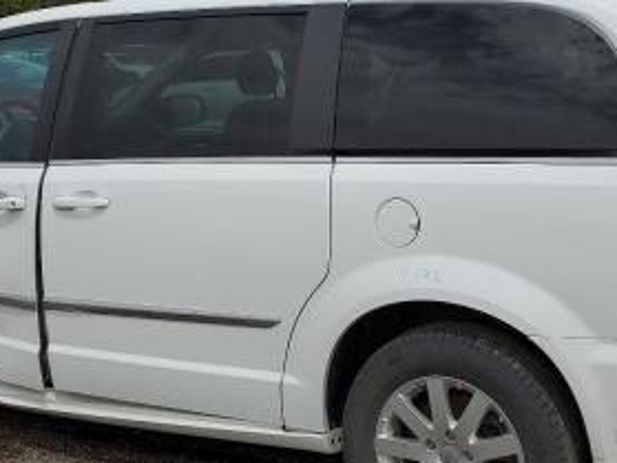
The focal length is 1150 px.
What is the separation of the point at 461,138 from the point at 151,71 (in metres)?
1.25

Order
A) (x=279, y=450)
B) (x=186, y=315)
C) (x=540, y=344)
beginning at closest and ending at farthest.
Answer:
(x=540, y=344) < (x=186, y=315) < (x=279, y=450)

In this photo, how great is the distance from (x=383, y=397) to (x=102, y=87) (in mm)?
1546

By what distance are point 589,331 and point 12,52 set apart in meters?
2.54

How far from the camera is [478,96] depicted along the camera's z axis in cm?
342

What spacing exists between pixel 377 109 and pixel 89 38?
126 cm

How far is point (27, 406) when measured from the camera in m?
4.40

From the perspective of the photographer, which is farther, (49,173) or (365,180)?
(49,173)

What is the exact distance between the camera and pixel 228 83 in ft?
12.8

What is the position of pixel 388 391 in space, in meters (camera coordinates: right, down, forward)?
(0.24, 0.48, 3.54)

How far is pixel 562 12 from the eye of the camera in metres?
3.34

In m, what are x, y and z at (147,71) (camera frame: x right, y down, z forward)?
(-0.58, -0.57, 4.09)

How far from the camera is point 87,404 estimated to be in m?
4.23

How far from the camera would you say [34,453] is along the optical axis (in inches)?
183

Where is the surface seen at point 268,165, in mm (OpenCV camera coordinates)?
(-128, -215, 3704)

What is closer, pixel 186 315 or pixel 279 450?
pixel 186 315

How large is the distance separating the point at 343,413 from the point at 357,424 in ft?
0.29

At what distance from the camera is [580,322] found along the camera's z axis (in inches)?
126

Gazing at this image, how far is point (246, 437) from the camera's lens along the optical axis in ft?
12.8

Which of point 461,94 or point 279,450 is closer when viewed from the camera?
point 461,94

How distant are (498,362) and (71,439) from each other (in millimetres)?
2134

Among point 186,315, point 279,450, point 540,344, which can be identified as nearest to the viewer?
point 540,344

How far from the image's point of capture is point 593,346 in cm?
320
